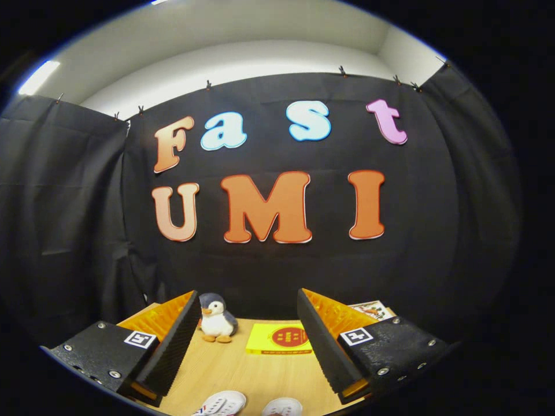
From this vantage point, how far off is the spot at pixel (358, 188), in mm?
Approximately 696 millimetres
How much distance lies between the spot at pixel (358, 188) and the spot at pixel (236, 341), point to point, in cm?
Approximately 78.4 centimetres
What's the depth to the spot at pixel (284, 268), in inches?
Approximately 29.0 inches
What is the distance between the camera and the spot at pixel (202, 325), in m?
Approximately 0.488 metres
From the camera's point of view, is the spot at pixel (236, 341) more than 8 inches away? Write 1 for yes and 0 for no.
1
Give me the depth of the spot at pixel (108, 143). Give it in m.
Approximately 0.782 metres
